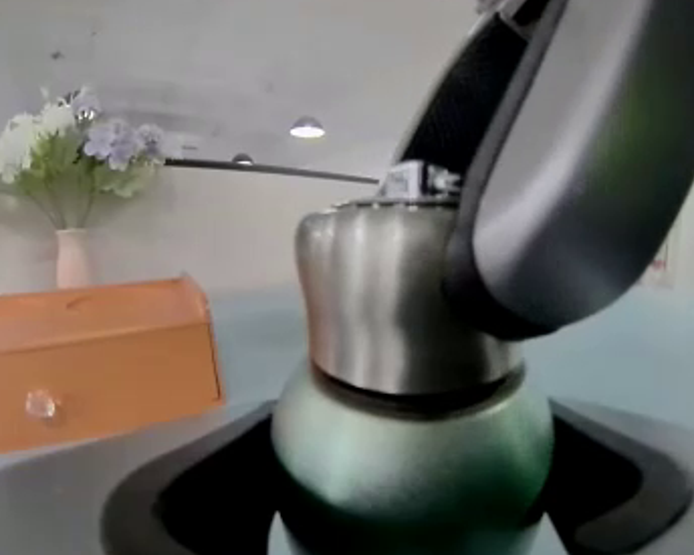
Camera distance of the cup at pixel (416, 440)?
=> 2.6in
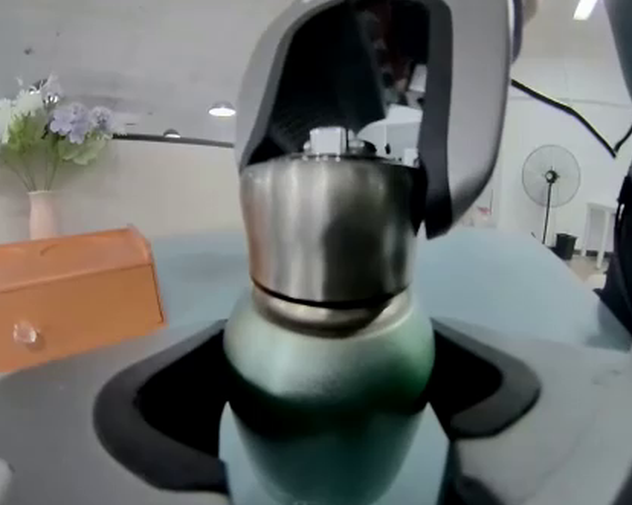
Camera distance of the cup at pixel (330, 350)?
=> 2.9in
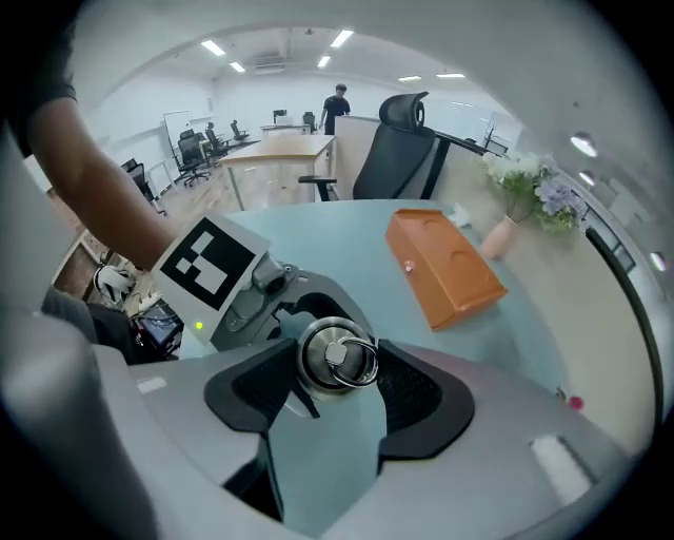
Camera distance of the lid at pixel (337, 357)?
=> 3.5in
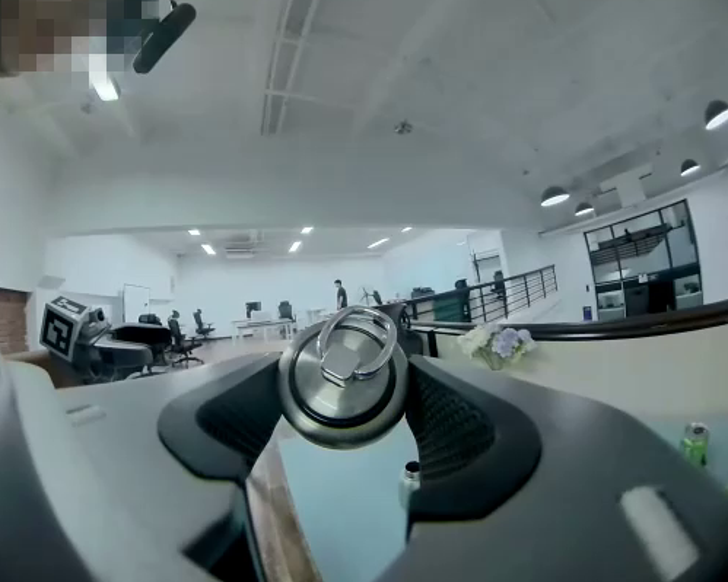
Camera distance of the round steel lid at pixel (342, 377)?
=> 3.6in
